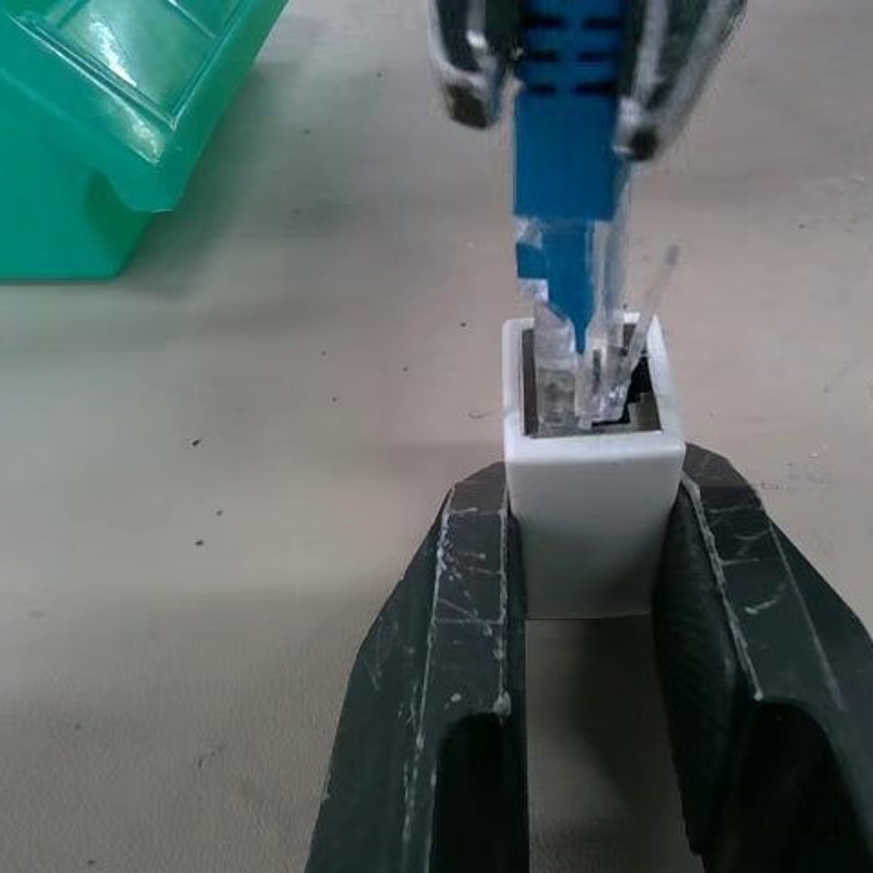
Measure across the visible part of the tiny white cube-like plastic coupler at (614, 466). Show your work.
Physical span ~ 1.8 cm
Edges: (506, 469), (681, 465)
Span in the image = sqrt((681 - 506)**2 + (469 - 465)**2) = 175 px
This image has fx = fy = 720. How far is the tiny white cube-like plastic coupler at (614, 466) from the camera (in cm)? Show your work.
Distance = focal length * physical span / span in the image = 720 * 1.8 / 175 = 7.4 cm
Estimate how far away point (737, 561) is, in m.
0.068
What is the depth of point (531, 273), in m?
0.064
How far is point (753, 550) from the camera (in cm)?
7.0
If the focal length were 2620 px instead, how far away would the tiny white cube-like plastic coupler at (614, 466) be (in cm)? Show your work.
Distance = focal length * physical span / span in the image = 2620 * 1.8 / 175 = 26.9 cm
